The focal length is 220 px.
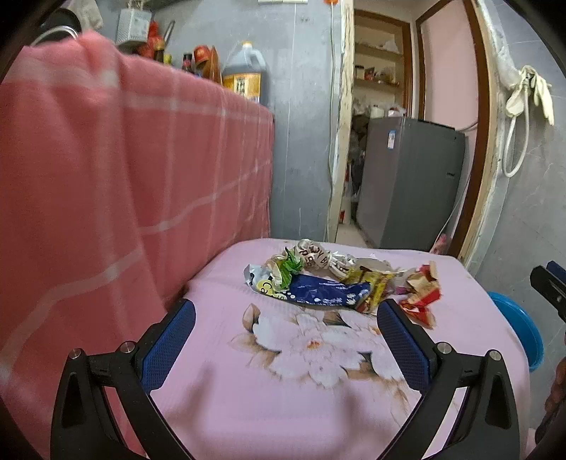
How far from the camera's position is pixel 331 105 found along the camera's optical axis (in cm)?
59.0

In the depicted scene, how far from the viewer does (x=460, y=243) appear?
2.707 ft

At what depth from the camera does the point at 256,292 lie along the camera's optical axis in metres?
0.245

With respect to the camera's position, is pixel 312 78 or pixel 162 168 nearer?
pixel 162 168

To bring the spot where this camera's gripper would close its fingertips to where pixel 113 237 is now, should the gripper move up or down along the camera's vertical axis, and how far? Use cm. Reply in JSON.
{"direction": "up", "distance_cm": 3.5}

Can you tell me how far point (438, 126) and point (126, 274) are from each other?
1361 mm

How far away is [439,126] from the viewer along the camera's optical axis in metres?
0.845

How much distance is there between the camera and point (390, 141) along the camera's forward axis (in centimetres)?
102.2

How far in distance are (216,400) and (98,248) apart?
136 millimetres

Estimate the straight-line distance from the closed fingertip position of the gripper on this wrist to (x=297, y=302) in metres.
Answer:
0.113

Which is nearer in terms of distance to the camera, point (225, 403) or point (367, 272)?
point (225, 403)

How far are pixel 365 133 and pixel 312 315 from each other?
5.150 ft

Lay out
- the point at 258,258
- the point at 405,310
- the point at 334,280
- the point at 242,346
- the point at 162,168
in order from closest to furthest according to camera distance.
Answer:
the point at 162,168
the point at 242,346
the point at 405,310
the point at 334,280
the point at 258,258

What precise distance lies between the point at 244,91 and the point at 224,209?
16.73 inches

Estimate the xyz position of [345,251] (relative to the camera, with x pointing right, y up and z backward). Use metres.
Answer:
(0.105, -0.021, -0.359)

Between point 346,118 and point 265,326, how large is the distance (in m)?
0.670

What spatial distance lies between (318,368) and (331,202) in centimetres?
64.6

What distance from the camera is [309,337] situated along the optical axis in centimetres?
19.0

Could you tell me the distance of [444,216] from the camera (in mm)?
1078

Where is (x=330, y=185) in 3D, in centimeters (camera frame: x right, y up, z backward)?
(15.9, 18.3, -71.9)

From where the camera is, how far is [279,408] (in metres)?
0.129

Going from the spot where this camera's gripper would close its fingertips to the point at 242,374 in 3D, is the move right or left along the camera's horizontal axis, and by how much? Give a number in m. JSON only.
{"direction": "left", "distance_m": 0.034}

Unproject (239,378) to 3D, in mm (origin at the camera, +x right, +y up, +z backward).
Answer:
(-37, -114, -149)

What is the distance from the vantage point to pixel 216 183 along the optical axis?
0.270 metres

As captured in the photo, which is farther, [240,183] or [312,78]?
[312,78]

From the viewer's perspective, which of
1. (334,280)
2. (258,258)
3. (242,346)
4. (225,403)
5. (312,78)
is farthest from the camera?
(312,78)

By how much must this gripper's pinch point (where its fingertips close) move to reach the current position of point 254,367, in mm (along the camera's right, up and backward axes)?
(-25, -74, -31)
